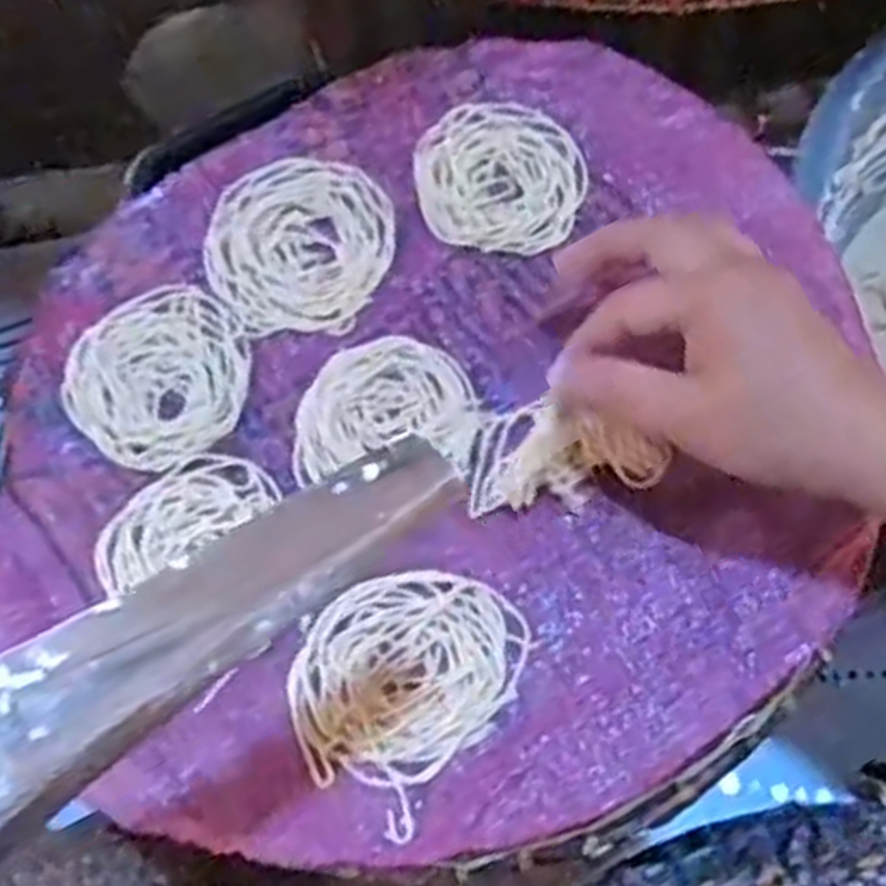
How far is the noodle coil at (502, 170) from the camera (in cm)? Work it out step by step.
Opposite edges: (413, 178), (589, 178)
True size ≈ 7.8 cm
Size in pixels = 589 - 413 = 176 px
Focal length ≈ 1130 px
Distance from the camera = focal length × true size / size in pixels = 1130 × 7.8 / 176 = 50.1 cm
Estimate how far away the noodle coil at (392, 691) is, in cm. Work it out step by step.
Opposite edges: (474, 579), (322, 789)
True size ≈ 9.5 cm
Size in pixels = √((474 - 322)² + (789 - 579)²) = 259 px
Distance from the camera = focal length × true size / size in pixels = 1130 × 9.5 / 259 = 41.4 cm
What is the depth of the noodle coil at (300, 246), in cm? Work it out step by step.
Opposite edges: (203, 244), (397, 244)
True size ≈ 8.3 cm
Size in pixels = 397 - 203 = 194 px
Distance from the camera = focal length × true size / size in pixels = 1130 × 8.3 / 194 = 48.3 cm
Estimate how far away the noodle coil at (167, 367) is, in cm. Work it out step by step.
Opposite edges: (62, 379), (250, 379)
True size ≈ 7.7 cm
Size in pixels = 250 - 62 = 188 px
Distance from the camera = focal length × true size / size in pixels = 1130 × 7.7 / 188 = 46.3 cm
